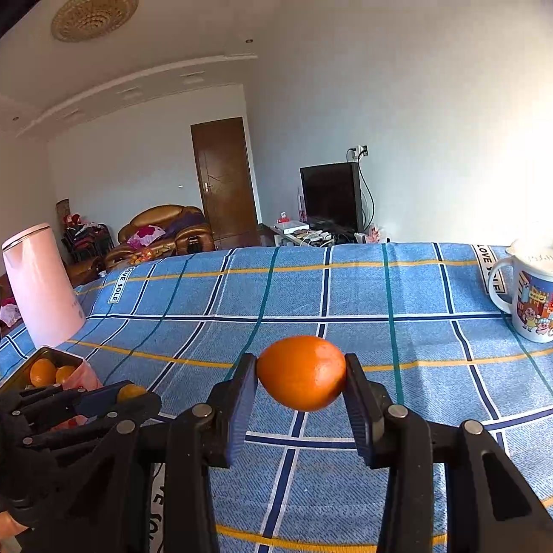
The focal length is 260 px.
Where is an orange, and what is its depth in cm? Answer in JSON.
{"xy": [302, 371], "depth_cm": 9.7}
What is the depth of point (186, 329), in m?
0.32
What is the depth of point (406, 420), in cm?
6.7
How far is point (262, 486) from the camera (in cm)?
13.5
